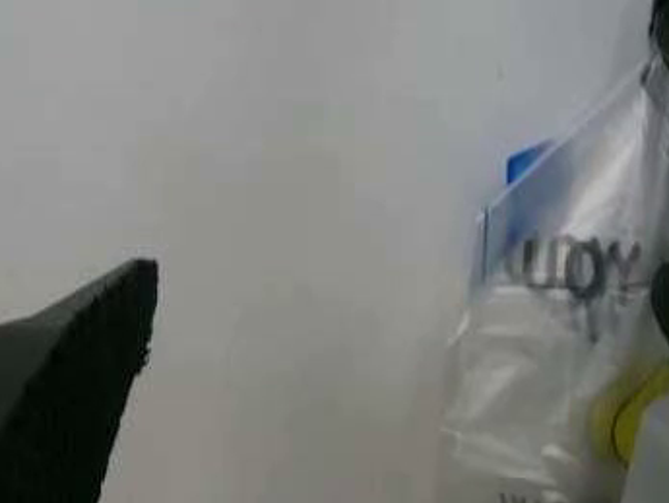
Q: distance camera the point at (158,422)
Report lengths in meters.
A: about 0.532 meters
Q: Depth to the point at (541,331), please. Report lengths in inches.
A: about 17.8 inches
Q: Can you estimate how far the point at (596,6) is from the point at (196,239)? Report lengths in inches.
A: about 13.3 inches
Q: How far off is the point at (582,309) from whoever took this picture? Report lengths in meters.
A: about 0.448 meters
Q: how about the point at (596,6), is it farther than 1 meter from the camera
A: no
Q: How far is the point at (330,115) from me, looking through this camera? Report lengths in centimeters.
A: about 49.5 centimeters
